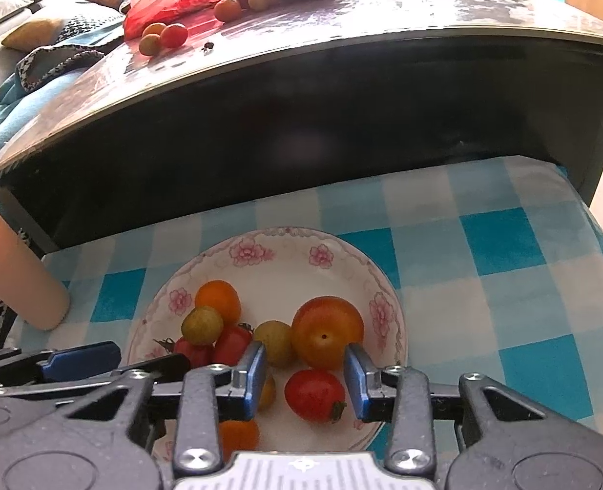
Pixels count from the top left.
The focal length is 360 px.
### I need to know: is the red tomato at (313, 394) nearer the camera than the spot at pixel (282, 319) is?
Yes

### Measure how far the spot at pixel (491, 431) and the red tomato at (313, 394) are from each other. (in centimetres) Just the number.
13.4

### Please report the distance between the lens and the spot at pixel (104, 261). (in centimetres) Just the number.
34.7

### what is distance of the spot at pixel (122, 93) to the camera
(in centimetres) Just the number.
24.7

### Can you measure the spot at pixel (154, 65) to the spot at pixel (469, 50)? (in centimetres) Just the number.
26.9

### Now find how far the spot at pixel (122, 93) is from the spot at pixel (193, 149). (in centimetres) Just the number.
7.8

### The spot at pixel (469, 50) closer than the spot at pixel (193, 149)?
Yes

